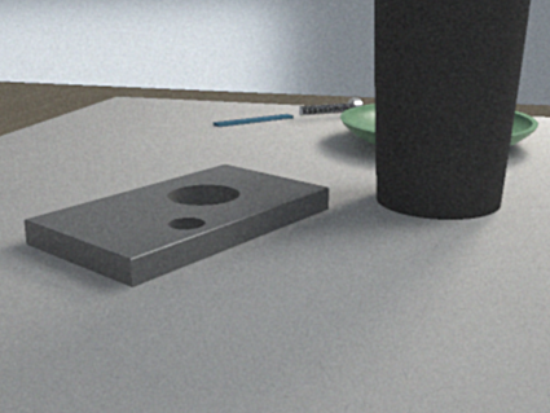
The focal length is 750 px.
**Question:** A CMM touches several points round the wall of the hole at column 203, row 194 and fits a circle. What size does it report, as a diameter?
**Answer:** 43 millimeters.

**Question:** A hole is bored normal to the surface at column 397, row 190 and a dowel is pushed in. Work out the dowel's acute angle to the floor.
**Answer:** 3°.

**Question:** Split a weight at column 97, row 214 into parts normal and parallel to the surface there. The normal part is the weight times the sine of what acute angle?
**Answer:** 90°.

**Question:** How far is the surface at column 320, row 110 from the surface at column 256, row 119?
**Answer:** 63 millimeters.

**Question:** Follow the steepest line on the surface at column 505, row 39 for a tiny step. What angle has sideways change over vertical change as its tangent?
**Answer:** 2°.

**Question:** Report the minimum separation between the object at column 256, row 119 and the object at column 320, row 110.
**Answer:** 9 millimeters.

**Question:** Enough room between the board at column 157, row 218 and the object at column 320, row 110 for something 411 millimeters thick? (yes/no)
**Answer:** No.

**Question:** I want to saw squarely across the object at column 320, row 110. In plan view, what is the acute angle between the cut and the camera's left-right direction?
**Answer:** 71°.

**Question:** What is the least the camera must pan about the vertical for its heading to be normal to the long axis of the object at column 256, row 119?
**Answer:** 31°.

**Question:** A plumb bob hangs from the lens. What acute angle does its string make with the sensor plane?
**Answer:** 18°.

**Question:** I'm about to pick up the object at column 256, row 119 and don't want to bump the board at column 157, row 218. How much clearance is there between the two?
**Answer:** 190 millimeters.

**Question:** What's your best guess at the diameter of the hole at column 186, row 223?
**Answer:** 20 millimeters.

